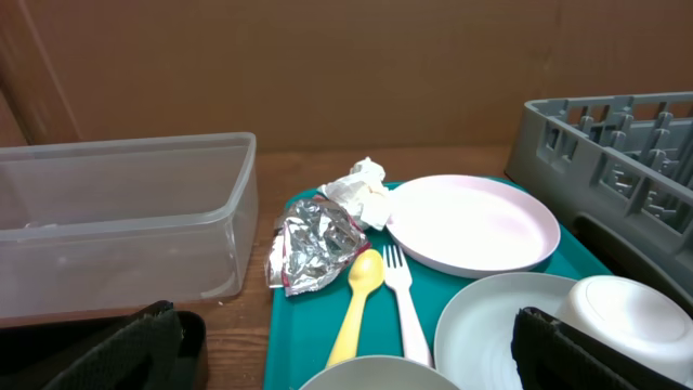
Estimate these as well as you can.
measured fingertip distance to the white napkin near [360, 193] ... 28.4 cm.
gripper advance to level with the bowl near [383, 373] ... 7.2 cm.
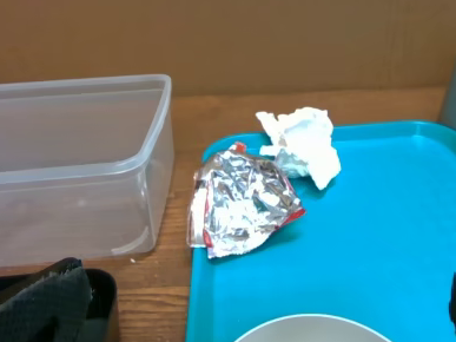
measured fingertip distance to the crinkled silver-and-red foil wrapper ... 22.7 cm.
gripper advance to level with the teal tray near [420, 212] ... 22.3 cm.
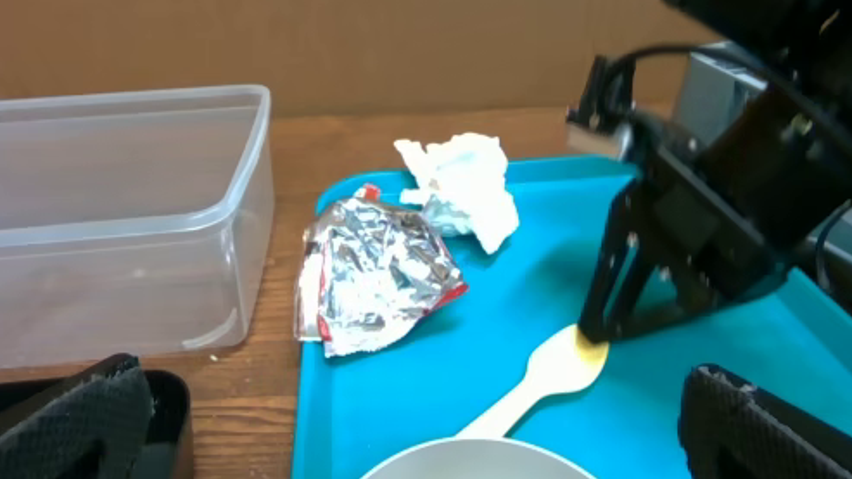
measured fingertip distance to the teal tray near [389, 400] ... 20.9 cm.
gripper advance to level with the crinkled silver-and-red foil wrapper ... 19.2 cm.
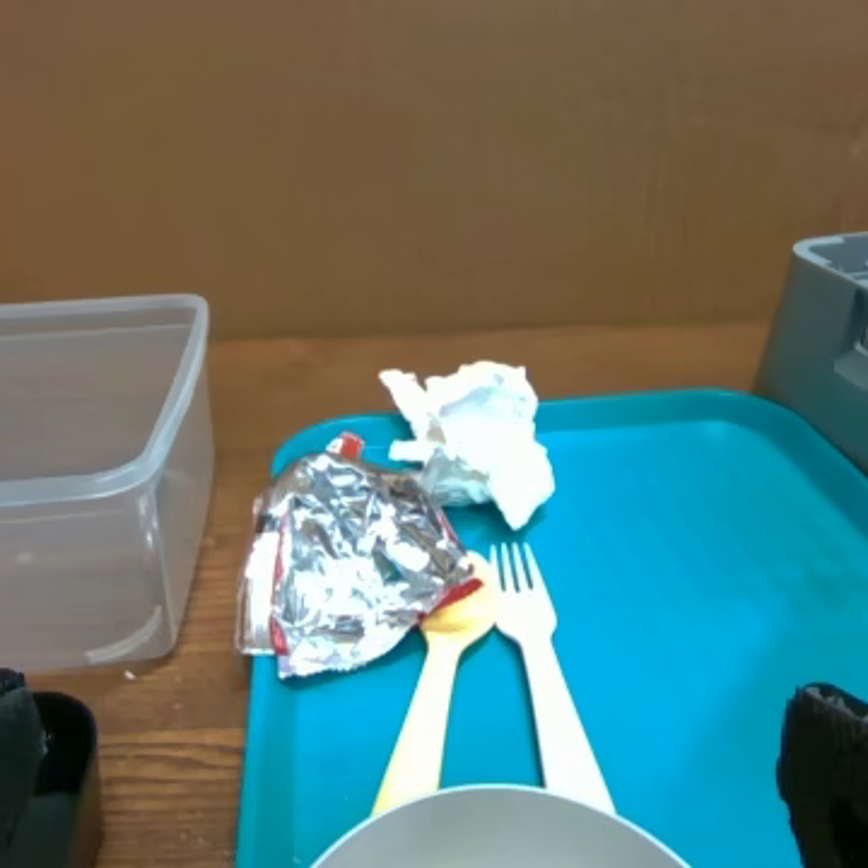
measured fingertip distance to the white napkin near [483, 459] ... 28.0 cm.
